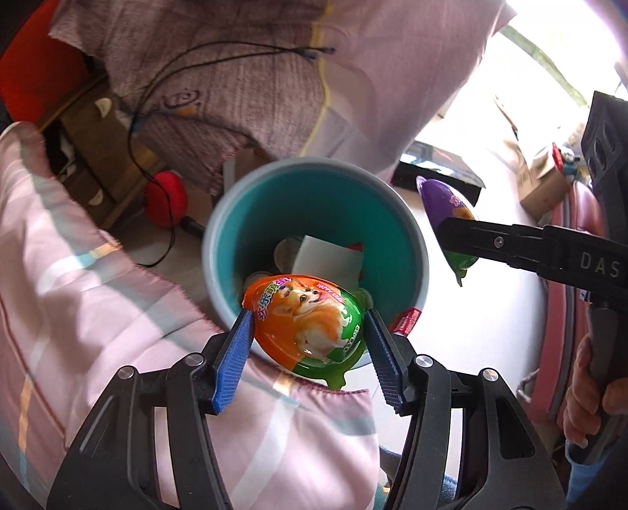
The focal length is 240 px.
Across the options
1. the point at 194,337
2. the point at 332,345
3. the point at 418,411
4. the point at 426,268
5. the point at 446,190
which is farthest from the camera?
the point at 426,268

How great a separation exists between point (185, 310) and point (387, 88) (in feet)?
1.597

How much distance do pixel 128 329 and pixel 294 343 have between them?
101mm

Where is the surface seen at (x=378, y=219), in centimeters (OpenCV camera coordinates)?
(9.4, -4.5, 30.1)

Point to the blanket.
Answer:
[78,298]

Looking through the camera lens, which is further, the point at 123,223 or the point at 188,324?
the point at 123,223

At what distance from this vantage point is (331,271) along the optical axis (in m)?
0.317

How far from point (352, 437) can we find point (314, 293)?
4.78 inches

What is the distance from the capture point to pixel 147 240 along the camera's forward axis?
62.1 centimetres

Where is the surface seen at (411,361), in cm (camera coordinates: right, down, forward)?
(3.6, 3.7, 7.2)

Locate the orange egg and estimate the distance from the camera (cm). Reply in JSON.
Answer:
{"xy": [303, 321], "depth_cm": 10.4}

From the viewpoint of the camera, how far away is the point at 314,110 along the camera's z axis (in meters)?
0.296

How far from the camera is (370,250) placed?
34.3cm

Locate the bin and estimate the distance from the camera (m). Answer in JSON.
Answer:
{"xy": [220, 219], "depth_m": 0.230}

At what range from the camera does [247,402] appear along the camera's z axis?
125 millimetres

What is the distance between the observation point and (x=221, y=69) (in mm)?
248

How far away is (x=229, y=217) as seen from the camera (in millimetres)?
246

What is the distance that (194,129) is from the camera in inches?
9.88

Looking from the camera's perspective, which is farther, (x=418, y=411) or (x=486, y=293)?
(x=486, y=293)

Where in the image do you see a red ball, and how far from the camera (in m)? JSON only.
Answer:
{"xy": [161, 199], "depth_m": 0.553}

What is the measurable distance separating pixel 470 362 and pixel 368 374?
0.377 metres
